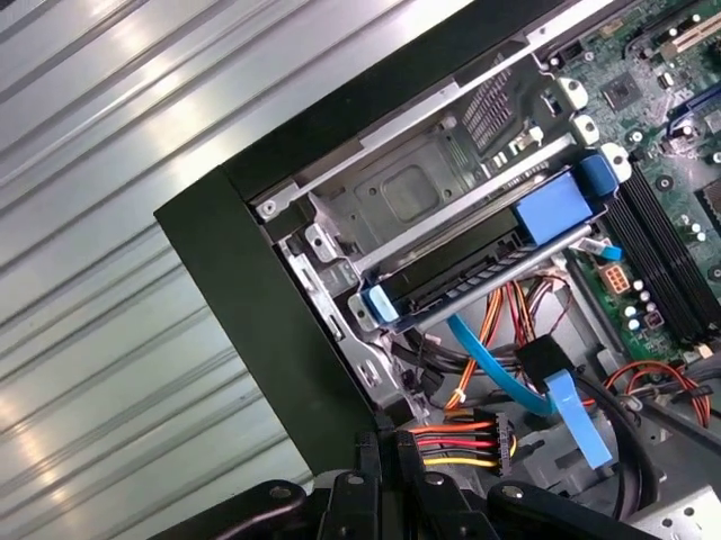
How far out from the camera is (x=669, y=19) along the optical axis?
30.6 centimetres

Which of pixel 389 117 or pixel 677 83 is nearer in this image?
pixel 389 117

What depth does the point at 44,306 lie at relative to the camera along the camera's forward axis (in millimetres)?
373

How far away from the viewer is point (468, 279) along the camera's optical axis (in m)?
0.198

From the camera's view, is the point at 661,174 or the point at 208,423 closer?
the point at 661,174

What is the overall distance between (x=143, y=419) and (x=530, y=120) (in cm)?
36.5

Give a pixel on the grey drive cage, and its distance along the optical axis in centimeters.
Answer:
[400, 198], 34.3 centimeters

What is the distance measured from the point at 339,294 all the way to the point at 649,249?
0.803 feet

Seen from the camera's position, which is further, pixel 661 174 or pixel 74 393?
pixel 74 393

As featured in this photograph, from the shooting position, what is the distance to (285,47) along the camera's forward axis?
347 millimetres

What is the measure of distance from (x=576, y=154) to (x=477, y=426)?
0.122 metres

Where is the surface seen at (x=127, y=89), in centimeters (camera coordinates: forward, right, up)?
(35.7, -18.9, 15.1)

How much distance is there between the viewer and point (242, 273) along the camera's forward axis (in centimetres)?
18.0

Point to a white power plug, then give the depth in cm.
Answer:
(504,443), 17.3 cm

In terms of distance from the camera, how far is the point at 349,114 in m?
0.174

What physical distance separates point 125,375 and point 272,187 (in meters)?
0.278

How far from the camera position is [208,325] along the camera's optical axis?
36.4 centimetres

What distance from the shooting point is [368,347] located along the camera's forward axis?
184 mm

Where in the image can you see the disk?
[456, 268]

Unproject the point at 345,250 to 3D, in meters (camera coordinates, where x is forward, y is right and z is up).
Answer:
(0.244, -0.008, 0.014)
